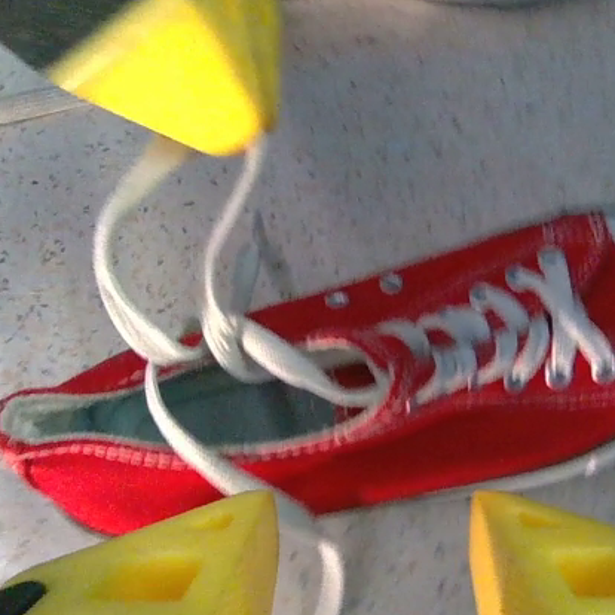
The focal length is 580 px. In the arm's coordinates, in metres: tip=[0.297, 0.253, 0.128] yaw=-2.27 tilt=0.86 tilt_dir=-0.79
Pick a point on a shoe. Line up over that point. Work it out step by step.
Shoe: at (482, 388)
Where the gripper would land: (337, 535)
Gap right in the image ≈ 0.042 m
Gap up in the image ≈ 0.042 m
Image right, in the arm's axes = (cos(yaw), sin(yaw)) = (cos(-2.27), sin(-2.27)) = (-0.644, -0.765)
Image up, in the arm's axes = (-sin(yaw), cos(yaw)) = (0.765, -0.644)
Move = gap right * image right + gap up * image up = 0.042 * (-0.644, -0.765) + 0.042 * (0.765, -0.644) = (0.005, -0.059) m
Target = tip + move = (0.297, 0.253) + (0.005, -0.059) = (0.302, 0.194) m
Length of the move = sqrt(0.005^2 + (-0.059)^2) = 0.059 m
Already lined up (within 0.02 m)? 0.059 >= 0.02, so no
